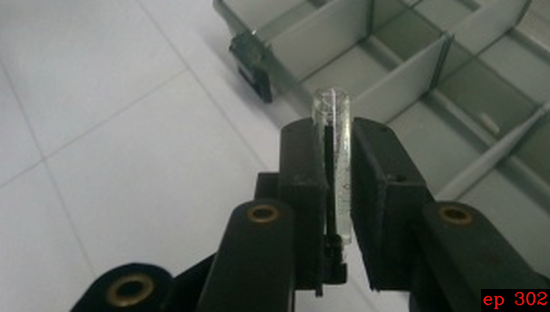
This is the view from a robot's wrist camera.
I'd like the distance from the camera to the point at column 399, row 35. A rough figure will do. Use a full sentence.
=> In camera coordinates, the point at column 399, row 35 has a depth of 20 centimetres.
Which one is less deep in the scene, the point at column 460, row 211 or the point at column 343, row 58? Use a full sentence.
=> In this photo, of the point at column 460, row 211 and the point at column 343, row 58, the one closer to the camera is the point at column 460, row 211.
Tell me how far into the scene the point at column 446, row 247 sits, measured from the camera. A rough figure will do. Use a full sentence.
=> The camera is separated from the point at column 446, row 247 by 6 centimetres.
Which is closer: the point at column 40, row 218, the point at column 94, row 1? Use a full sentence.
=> When the point at column 40, row 218 and the point at column 94, row 1 are compared by distance to the camera, the closer is the point at column 40, row 218.
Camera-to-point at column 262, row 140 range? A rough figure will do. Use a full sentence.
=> The range from the camera to the point at column 262, row 140 is 20 centimetres.
